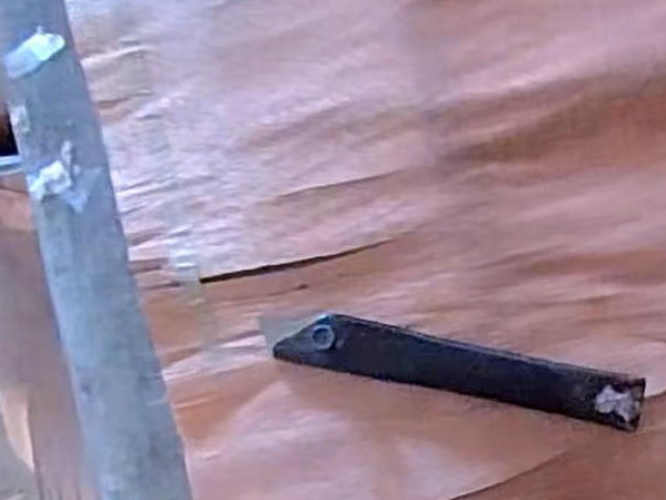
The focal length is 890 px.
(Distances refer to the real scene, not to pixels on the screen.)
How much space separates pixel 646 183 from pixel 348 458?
7.00 inches

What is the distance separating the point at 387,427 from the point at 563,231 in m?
0.116

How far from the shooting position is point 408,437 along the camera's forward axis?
1.256ft

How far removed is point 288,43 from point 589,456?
22.6 centimetres

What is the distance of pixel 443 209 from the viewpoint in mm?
396

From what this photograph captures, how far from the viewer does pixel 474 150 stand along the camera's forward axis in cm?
39.6

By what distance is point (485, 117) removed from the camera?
396 millimetres

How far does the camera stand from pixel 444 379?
38.1 centimetres

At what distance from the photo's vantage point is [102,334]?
418mm

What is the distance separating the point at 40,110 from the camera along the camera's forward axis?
1.478 feet

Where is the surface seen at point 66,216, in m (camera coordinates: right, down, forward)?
(-0.119, -0.013, 0.436)

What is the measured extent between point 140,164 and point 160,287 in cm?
5.9

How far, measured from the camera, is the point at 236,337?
40.5 cm

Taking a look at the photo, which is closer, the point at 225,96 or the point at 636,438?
the point at 636,438

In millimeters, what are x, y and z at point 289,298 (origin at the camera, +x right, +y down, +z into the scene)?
(-18, 23, 402)

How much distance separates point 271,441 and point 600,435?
0.144 meters

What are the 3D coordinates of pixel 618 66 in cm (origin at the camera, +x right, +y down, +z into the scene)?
(12.5, -7.9, 38.9)

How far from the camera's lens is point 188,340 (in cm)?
40.9

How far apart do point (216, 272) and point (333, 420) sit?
0.274 ft
